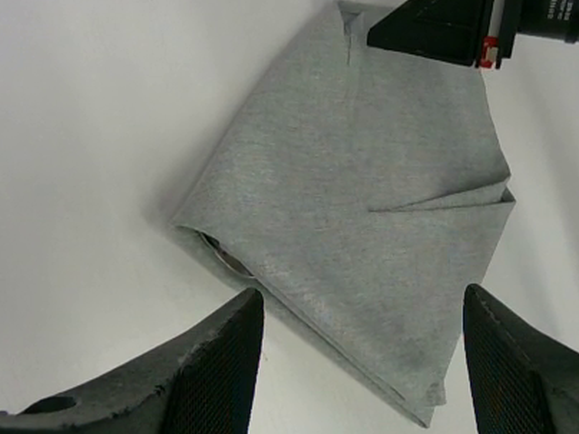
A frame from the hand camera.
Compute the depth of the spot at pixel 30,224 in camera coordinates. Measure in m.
0.299 metres
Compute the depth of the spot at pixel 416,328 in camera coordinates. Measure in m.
0.416 metres
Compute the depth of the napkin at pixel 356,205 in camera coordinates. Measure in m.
0.412 metres
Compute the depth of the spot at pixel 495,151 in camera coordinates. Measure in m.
0.516 metres
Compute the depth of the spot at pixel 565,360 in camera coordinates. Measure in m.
0.087 metres
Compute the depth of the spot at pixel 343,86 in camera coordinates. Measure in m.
0.428 metres
